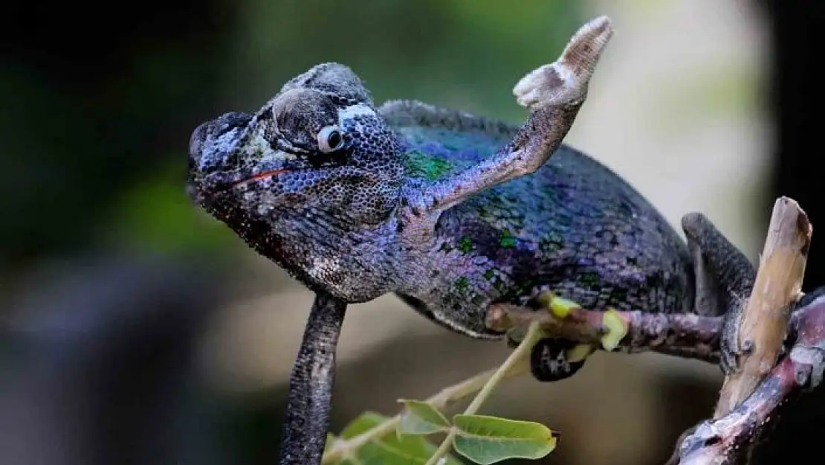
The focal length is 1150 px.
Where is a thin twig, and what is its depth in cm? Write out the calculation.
Location: (637, 334)
Edges: (487, 317), (718, 338)
Apparent size = √((718 − 487)² + (338 − 317)²) = 232 px
Actual size ≈ 4.8 cm
Distance from the camera = focal length × actual size ÷ apparent size = 1150 × 4.8 ÷ 232 = 23.8 cm
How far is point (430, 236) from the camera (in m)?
0.230
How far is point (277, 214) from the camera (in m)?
0.212
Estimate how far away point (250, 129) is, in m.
0.209
